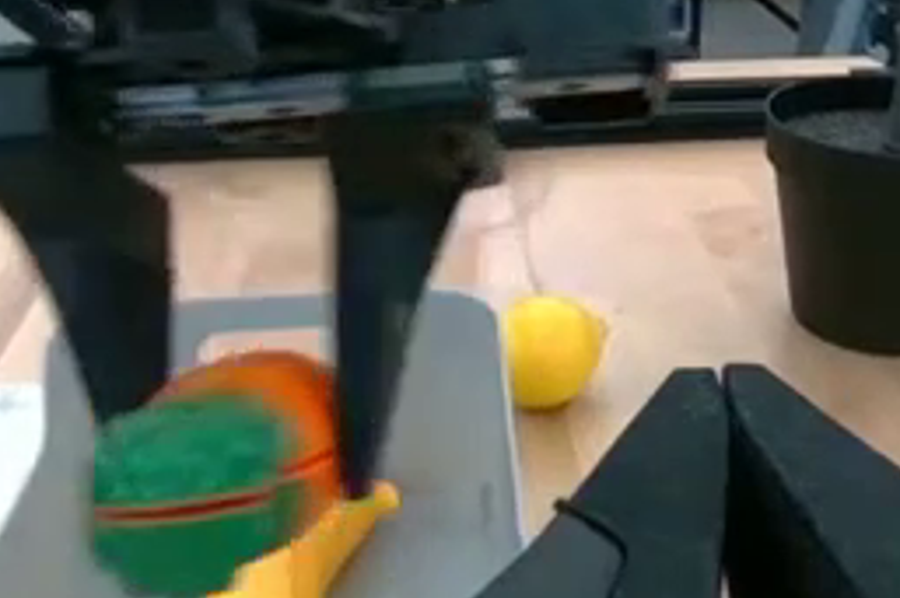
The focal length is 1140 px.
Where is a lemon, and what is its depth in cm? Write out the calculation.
Pixel: (555, 333)
Edges: (556, 299), (556, 407)
Apparent span = 407 - 299 = 108 px
Actual span: about 4.2 cm
Depth = focal length * actual span / apparent span = 1140 * 4.2 / 108 = 44.3 cm
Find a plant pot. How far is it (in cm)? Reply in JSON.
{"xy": [898, 218], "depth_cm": 45.6}
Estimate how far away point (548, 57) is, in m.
0.213
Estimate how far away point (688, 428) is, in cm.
8.9
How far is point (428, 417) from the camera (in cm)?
37.4
